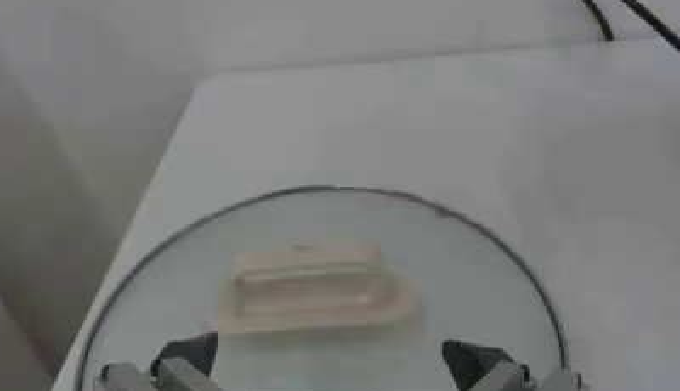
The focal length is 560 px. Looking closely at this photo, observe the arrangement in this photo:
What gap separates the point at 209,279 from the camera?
38.1 centimetres

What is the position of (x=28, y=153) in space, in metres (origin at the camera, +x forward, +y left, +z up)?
(0.710, 0.412, 0.055)

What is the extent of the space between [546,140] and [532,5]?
0.649 feet

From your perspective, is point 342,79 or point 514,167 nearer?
point 514,167

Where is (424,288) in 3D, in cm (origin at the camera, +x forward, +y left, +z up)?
(36.2, -5.3, -6.0)

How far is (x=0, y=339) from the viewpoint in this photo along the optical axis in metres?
0.682

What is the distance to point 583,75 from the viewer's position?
57.1 cm

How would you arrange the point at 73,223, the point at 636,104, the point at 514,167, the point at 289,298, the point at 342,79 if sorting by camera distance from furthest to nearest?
the point at 73,223 → the point at 342,79 → the point at 636,104 → the point at 514,167 → the point at 289,298

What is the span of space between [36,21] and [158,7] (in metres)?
0.142

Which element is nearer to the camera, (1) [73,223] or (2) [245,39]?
(2) [245,39]

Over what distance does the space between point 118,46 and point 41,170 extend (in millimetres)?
225

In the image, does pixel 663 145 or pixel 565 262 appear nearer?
pixel 565 262

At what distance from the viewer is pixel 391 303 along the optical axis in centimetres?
31.4

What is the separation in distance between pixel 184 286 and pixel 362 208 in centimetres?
14.3

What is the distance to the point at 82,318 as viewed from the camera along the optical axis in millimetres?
917

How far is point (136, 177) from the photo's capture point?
0.735 metres

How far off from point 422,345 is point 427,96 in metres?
0.307

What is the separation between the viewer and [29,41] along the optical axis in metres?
0.621

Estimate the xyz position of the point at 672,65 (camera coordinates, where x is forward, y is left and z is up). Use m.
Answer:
(0.570, -0.324, 0.126)

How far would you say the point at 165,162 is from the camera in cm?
51.5

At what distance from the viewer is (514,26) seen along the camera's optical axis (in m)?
0.624

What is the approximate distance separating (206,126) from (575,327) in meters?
0.382

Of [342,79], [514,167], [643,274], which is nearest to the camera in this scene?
[643,274]
